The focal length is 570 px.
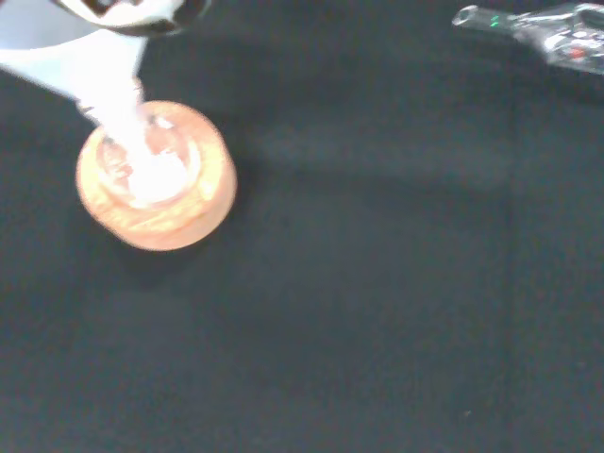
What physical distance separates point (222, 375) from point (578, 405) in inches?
7.08

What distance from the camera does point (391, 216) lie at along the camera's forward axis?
1.069 ft

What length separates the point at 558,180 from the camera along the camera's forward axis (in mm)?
329

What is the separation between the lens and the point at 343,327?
30.7 cm

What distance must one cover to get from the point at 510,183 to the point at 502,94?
2.27 inches

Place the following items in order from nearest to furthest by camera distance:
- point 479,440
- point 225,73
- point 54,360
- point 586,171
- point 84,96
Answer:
point 84,96 < point 479,440 < point 54,360 < point 586,171 < point 225,73

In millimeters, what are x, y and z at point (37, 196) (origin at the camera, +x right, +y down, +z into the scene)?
(-155, -18, 338)

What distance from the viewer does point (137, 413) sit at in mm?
297

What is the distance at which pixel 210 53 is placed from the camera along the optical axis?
36.6 centimetres

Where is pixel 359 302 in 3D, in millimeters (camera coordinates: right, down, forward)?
(29, 41, 311)

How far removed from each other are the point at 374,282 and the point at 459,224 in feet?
0.193

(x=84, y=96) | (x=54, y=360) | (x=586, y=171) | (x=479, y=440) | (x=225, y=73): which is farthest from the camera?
(x=225, y=73)

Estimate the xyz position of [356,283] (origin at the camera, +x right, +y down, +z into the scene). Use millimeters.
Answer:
(28, 31, 314)

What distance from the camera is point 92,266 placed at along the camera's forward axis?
1.059 feet

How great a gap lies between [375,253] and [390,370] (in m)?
0.063

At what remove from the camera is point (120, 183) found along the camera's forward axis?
303 millimetres

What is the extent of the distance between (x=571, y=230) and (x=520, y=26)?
126 mm

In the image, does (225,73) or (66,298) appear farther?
(225,73)

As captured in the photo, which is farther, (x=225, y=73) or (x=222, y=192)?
(x=225, y=73)

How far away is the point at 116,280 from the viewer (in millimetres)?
320

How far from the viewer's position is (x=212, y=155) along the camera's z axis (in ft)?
1.019

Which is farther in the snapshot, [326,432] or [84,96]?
[326,432]
